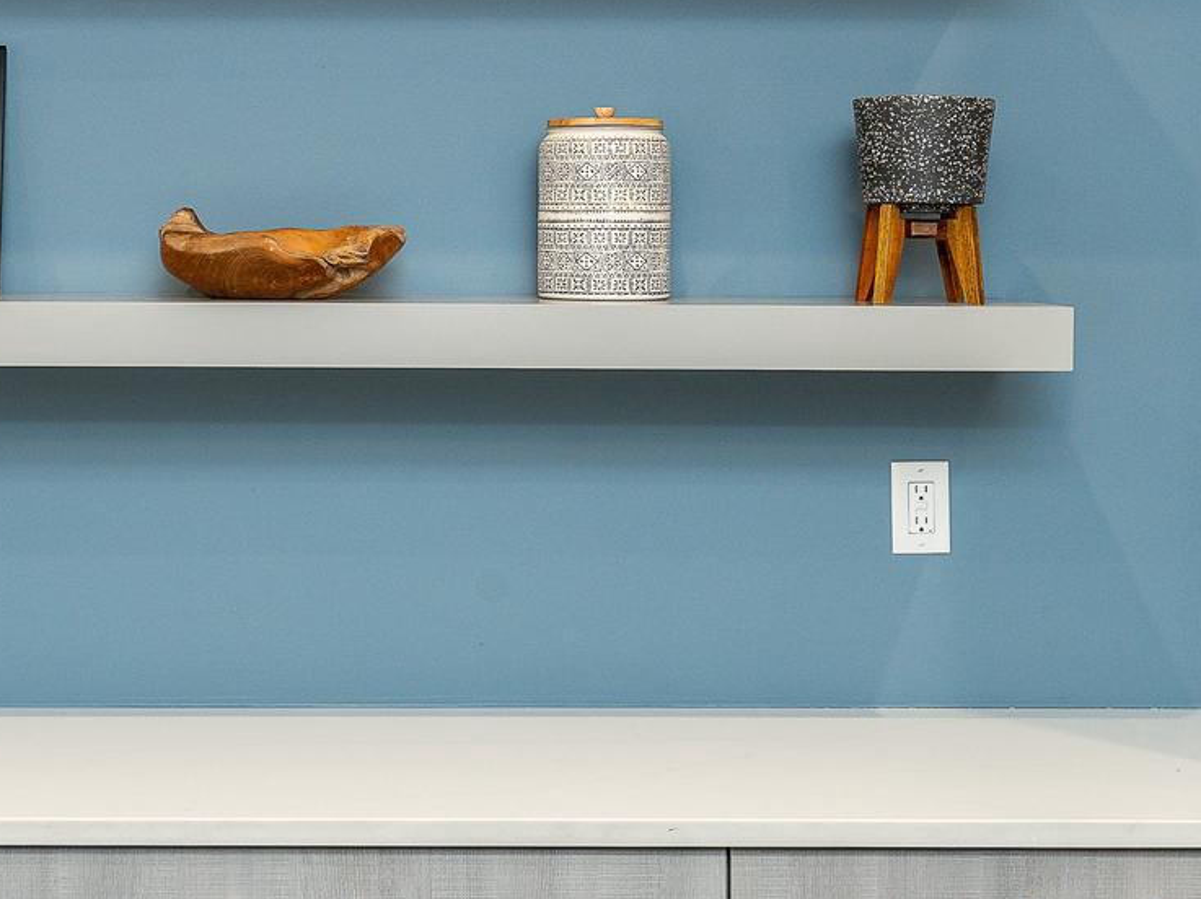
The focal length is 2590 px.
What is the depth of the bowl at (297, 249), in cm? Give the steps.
Edges: (161, 231), (398, 253)
Real span ≈ 29.4 cm
Apparent span = √((398 − 161)² + (253 − 231)²) = 238 px
Distance from the camera = focal length × real span / apparent span = 2590 × 29.4 / 238 = 319.9 cm
